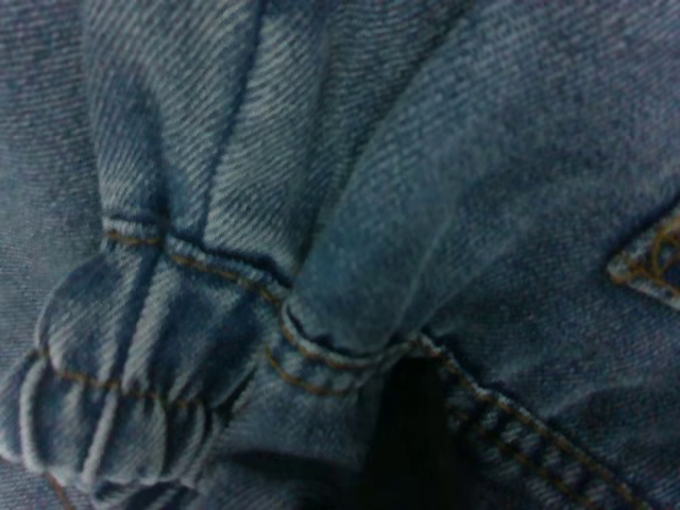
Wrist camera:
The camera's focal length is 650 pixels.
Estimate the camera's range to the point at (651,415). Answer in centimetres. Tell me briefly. About 11.3 cm.
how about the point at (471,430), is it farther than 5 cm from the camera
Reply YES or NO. YES
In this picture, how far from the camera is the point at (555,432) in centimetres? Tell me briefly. Approximately 11.0 cm.
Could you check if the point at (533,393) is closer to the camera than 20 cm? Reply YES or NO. YES
